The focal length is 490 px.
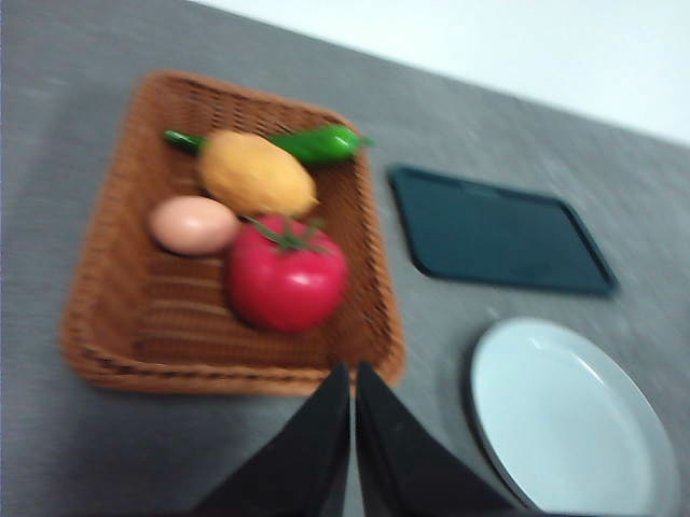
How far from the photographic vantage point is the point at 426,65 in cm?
77.4

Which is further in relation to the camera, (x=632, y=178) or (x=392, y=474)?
(x=632, y=178)

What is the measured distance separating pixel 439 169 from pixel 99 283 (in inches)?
16.75

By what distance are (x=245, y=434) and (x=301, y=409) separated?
0.766ft

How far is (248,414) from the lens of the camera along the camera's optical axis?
31.7 cm

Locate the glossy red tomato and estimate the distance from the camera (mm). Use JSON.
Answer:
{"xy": [286, 277], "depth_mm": 302}

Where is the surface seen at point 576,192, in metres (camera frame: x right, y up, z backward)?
(0.316, 0.095, -0.696)

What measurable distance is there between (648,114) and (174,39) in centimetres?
84.8

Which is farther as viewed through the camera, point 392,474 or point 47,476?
point 47,476

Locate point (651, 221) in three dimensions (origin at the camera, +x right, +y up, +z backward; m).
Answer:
(0.439, 0.056, -0.724)

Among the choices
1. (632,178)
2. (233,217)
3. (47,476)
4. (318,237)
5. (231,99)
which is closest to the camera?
(47,476)

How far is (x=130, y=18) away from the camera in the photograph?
561 millimetres

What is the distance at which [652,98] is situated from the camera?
903mm

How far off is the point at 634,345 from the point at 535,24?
50.9cm

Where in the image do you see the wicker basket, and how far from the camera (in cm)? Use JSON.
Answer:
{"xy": [113, 290], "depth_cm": 29.3}

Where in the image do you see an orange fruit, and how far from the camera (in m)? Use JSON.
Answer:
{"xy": [256, 173], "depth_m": 0.370}

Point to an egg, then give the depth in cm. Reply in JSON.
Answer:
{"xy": [194, 226], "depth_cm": 34.1}

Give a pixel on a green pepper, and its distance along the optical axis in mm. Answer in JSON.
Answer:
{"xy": [316, 143], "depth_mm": 424}

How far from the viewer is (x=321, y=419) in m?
0.093

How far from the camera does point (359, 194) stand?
1.332 feet

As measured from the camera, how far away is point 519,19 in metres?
0.743

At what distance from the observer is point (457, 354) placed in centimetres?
41.7
